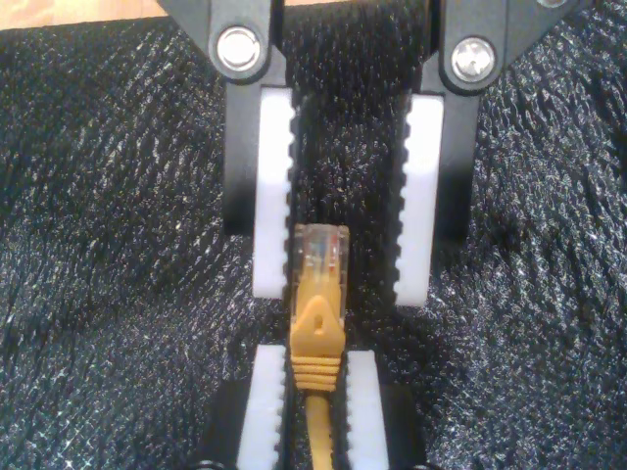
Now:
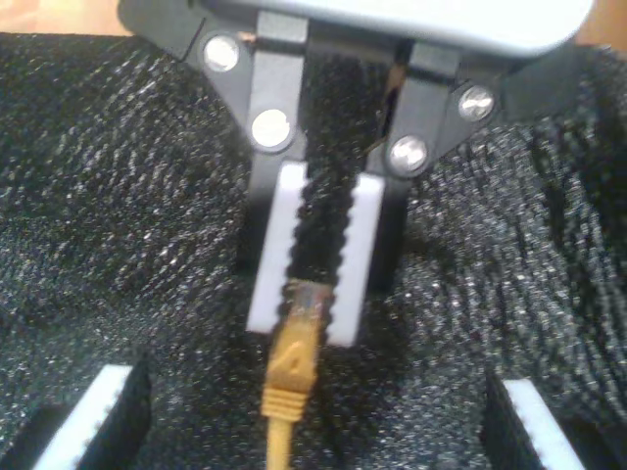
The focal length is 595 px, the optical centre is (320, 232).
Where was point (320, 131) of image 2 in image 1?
[351, 97]
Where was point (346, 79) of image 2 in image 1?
[377, 36]
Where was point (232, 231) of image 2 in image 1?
hidden
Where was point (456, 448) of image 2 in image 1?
[535, 433]
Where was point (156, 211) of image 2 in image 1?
[185, 199]
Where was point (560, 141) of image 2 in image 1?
[624, 80]
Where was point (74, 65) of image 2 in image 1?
[88, 53]
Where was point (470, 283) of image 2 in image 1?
[536, 248]
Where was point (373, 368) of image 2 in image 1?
[434, 350]
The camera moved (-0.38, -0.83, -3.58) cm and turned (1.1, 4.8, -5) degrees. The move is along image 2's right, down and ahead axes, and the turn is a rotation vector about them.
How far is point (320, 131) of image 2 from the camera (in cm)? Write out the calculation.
In image 1: (351, 97)
Lens distortion: small
With the camera's turn undone = (351, 97) rotated by (-1.1, -4.8, 5) degrees = (312, 110)
Disparity in y = 110 - 131 = -21 px
Pixels from centre = 110 - 232 = -122 px
Depth = (focal length × move down - pixels from centre × move ahead) / disparity = (595 × (-0.83) - (-122) × (-3.58)) / (-21) = (-493.85 - 436.76) / (-21) = -930.61 / (-21) = 44.3 cm
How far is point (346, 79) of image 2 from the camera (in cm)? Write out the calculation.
In image 1: (377, 36)
Lens distortion: small
With the camera's turn undone = (377, 36) rotated by (-1.1, -4.8, 5) degrees = (343, 53)
Disparity in y = 53 - 79 = -26 px
Pixels from centre = 53 - 232 = -179 px
Depth = (focal length × move down - pixels from centre × move ahead) / disparity = (595 × (-0.83) - (-179) × (-3.58)) / (-26) = (-493.85 - 640.82) / (-26) = -1134.67 / (-26) = 43.6 cm
